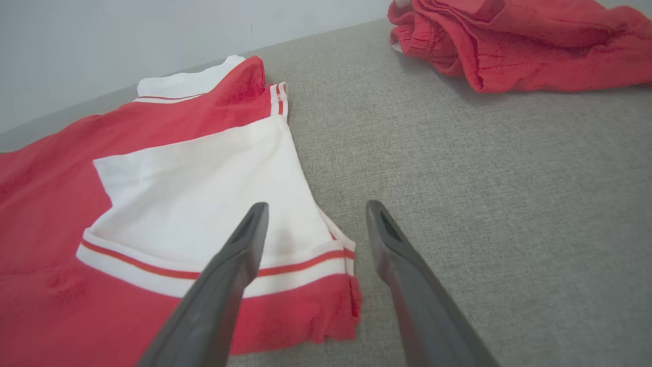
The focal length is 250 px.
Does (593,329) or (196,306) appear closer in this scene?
(196,306)

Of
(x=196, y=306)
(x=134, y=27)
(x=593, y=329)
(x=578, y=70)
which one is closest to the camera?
(x=196, y=306)

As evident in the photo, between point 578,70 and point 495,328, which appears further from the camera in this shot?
point 578,70

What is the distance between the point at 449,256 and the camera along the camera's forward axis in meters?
0.12

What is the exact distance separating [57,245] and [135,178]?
0.205 ft

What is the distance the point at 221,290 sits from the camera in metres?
0.07

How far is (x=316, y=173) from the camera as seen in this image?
16.1 cm

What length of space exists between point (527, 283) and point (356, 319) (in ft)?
0.25

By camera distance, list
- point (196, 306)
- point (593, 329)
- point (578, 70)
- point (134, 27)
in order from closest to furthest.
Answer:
point (196, 306)
point (593, 329)
point (578, 70)
point (134, 27)

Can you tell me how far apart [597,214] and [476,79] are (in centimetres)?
10.1

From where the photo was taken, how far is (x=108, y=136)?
0.22 m

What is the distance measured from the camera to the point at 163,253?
140mm

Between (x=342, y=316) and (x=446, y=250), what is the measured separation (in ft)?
0.19

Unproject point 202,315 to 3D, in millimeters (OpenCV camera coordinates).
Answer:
(-30, 33, 61)

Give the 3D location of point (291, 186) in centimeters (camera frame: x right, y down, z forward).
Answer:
(-2.0, 0.3, 15.2)

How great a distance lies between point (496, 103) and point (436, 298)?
159 mm

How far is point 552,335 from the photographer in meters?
0.09

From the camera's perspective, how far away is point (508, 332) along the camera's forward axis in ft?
0.31

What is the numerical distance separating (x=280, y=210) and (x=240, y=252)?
64mm

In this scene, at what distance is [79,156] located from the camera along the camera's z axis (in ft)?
0.69

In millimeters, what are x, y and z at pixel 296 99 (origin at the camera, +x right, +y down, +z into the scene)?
(-25, -72, 218)

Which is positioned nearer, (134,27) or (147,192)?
(147,192)

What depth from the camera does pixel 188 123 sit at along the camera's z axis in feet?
0.68
